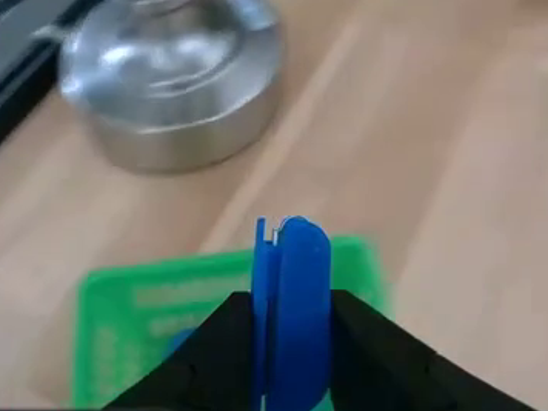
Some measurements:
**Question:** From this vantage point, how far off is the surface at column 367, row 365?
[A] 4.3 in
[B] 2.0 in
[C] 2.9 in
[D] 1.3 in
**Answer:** [C]

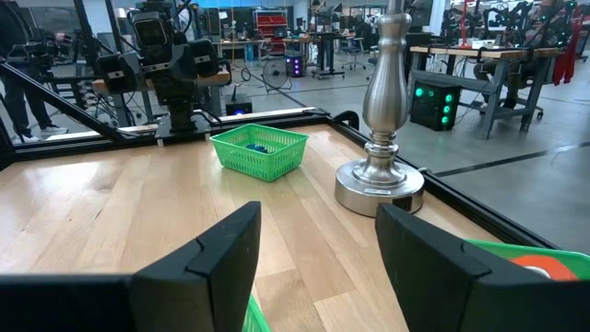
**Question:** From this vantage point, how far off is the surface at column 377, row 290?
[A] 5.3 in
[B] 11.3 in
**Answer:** [B]

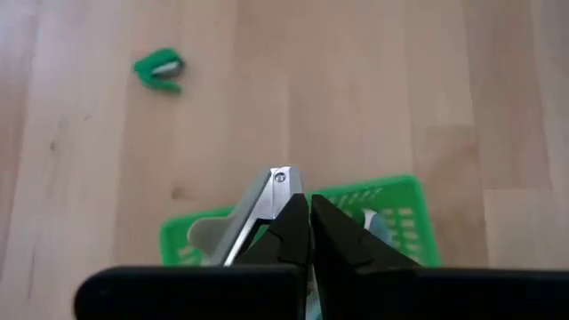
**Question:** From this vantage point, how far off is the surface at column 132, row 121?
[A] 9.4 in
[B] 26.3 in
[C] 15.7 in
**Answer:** [A]

